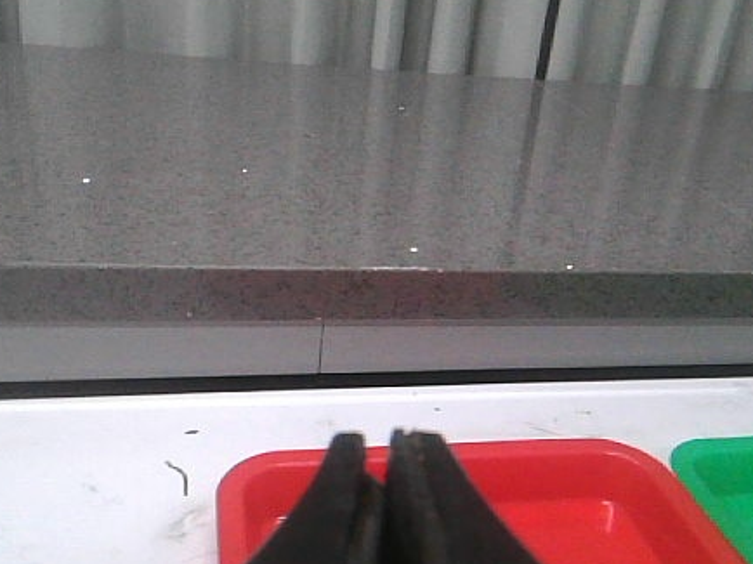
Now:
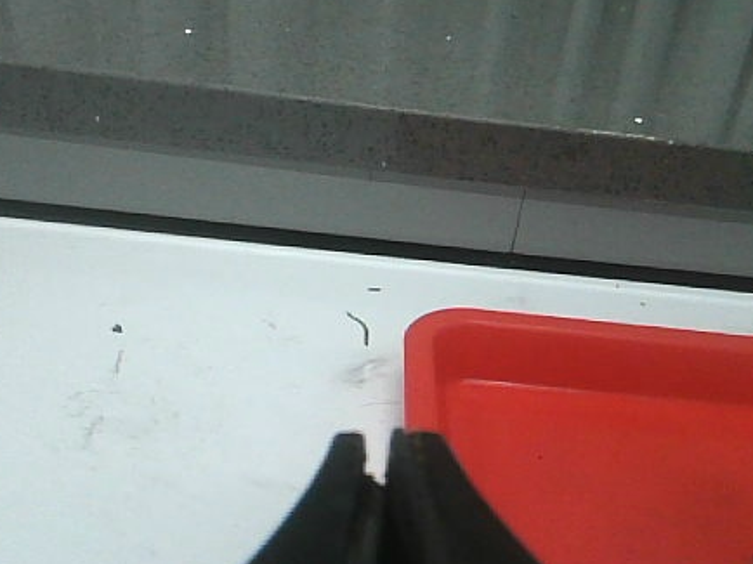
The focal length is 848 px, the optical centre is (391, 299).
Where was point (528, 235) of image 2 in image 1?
[332, 356]
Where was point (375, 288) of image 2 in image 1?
[193, 431]
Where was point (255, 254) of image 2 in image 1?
[73, 410]
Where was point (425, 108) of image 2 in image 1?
[222, 261]
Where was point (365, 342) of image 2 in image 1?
[184, 492]
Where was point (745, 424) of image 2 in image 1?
[521, 518]
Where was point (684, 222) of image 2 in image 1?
[463, 332]
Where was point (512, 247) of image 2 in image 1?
[319, 368]
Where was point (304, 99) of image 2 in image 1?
[105, 267]
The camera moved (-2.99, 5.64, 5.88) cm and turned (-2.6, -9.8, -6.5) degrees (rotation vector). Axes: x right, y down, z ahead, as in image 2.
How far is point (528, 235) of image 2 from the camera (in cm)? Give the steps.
In image 1: (332, 356)
Lens distortion: small
Without the rotation = (332, 356) rotated by (2.6, 9.8, 6.5) degrees = (473, 319)
Disparity in y = 319 - 235 = 84 px
Pixels from centre = 319 - 299 = 20 px
Depth = (focal length × move down - pixels from centre × move ahead) / disparity = (848 × 5.64 - 20 × 5.88) / 84 = (4782.72 - 117.6) / 84 = 4665.12 / 84 = 55.5 cm
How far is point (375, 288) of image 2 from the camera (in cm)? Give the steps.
In image 1: (193, 431)
Lens distortion: small
Without the rotation = (193, 431) rotated by (2.6, 9.8, 6.5) degrees = (331, 375)
Disparity in y = 375 - 288 = 87 px
Pixels from centre = 375 - 299 = 76 px
Depth = (focal length × move down - pixels from centre × move ahead) / disparity = (848 × 5.64 - 76 × 5.88) / 87 = (4782.72 - 446.88) / 87 = 4335.84 / 87 = 49.8 cm
